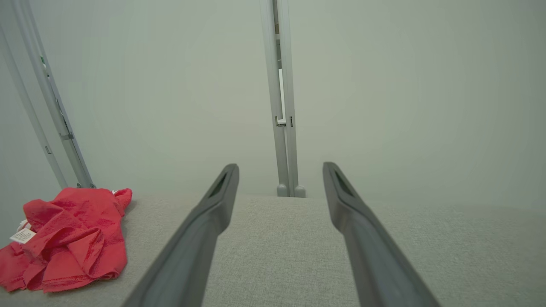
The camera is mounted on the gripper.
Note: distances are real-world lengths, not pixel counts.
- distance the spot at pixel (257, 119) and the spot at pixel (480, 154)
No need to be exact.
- 27 inches.
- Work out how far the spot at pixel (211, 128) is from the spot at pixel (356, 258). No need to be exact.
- 31 inches.
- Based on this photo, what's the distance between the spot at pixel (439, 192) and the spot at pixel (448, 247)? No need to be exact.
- 19 inches.
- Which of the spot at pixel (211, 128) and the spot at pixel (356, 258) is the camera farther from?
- The spot at pixel (211, 128).
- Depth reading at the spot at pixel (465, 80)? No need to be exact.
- 22 inches.
